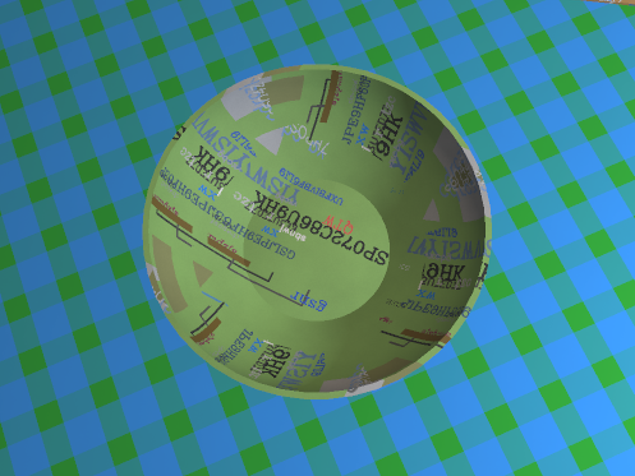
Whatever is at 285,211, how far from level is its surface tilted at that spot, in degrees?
Approximately 0 degrees
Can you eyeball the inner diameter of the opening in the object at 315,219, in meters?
Approximately 0.166 m
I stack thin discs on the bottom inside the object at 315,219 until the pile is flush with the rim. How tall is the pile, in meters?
Approximately 0.058 m
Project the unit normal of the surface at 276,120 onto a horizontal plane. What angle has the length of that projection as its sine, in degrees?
Approximately 55 degrees
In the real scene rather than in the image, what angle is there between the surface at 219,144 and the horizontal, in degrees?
Approximately 59 degrees
